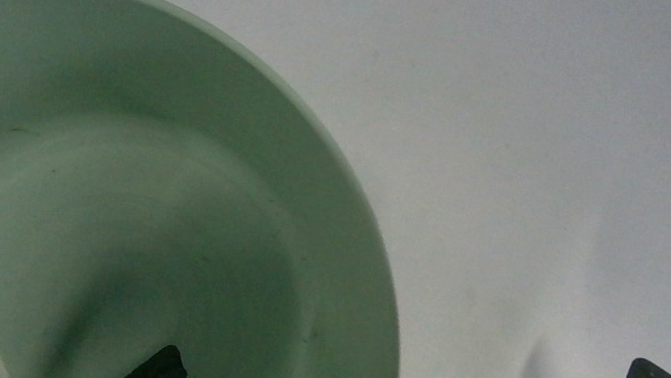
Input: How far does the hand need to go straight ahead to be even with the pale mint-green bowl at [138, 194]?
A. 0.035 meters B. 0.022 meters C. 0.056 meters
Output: A
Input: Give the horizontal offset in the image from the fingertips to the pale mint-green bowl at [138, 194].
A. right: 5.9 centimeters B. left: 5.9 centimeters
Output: B
